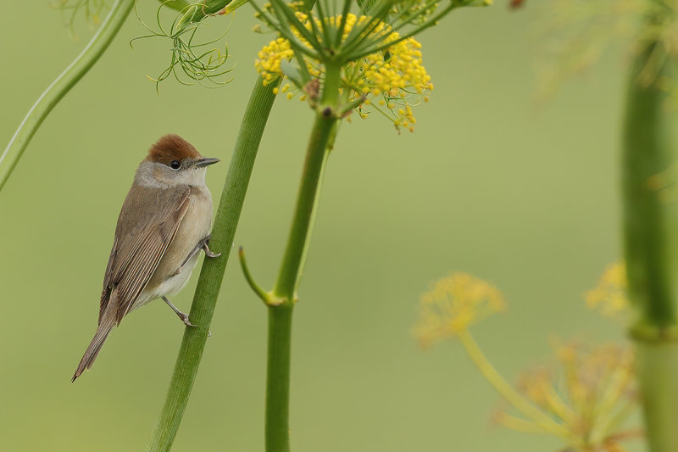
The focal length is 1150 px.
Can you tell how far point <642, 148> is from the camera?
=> 0.343 m.
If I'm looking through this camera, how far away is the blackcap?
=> 0.565 m.
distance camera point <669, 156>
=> 0.342 m.
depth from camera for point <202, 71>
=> 0.415 m.
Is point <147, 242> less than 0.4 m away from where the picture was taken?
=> No.
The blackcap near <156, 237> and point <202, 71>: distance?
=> 0.167 m.
